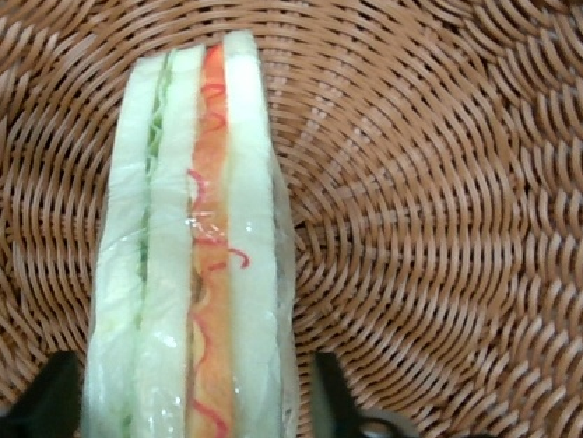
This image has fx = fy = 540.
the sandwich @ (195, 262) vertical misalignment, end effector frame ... Up: 3.8 centimetres.
